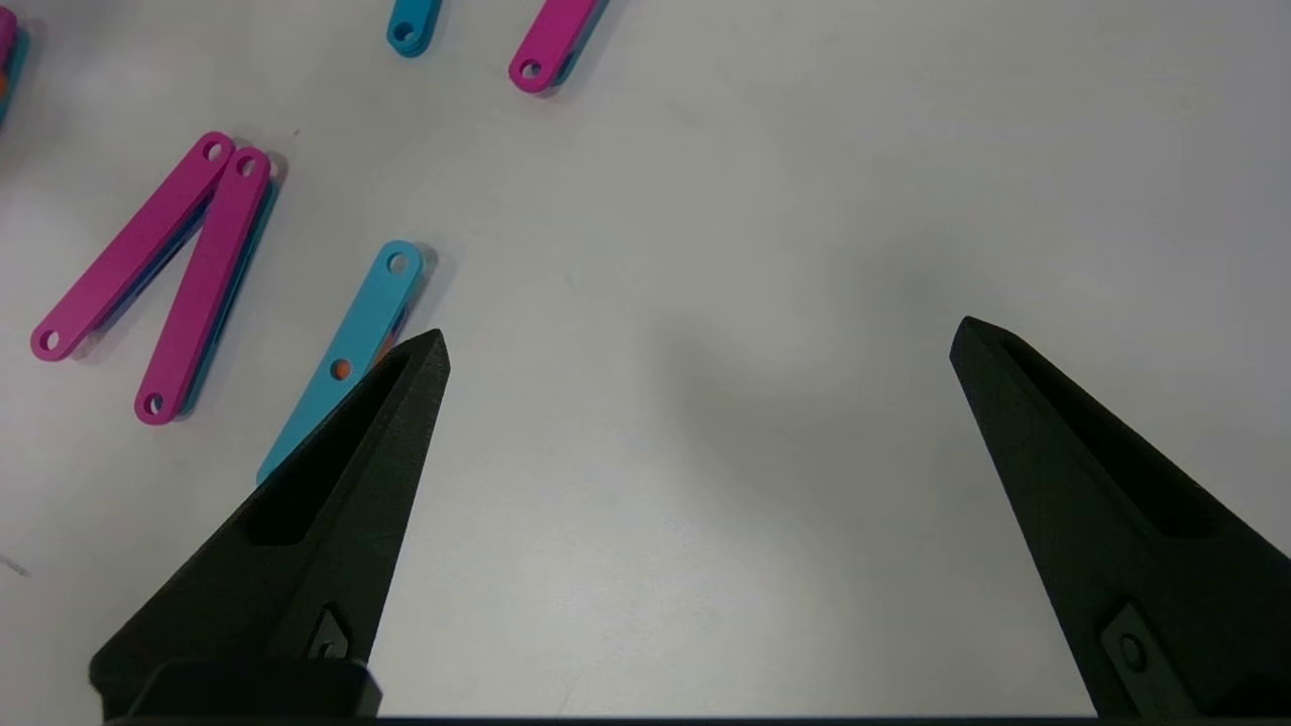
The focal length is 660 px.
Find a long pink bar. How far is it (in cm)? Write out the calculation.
Location: (92, 298)
Endpoints: (40, 357), (229, 139)
Apparent size = √((229 − 40)² + (357 − 139)²) = 289 px
True size ≈ 12.9 cm
Distance = focal length × true size / apparent size = 660 × 12.9 / 289 = 29.5 cm
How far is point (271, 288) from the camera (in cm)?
29.3
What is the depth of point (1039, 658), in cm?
22.8
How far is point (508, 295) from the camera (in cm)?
27.7
